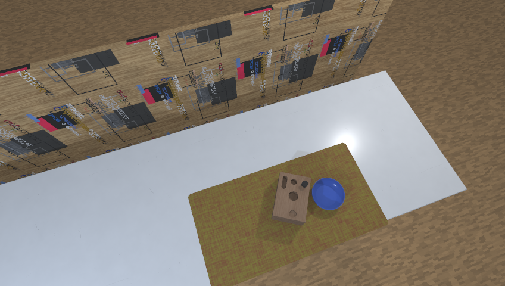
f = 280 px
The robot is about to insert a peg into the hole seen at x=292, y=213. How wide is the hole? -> 0.022 m
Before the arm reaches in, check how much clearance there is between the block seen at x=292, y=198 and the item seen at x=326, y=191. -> 0.013 m
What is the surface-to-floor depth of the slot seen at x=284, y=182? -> 0.027 m
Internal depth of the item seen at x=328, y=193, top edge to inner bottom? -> 0.025 m
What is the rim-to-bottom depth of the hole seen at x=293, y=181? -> 0.021 m
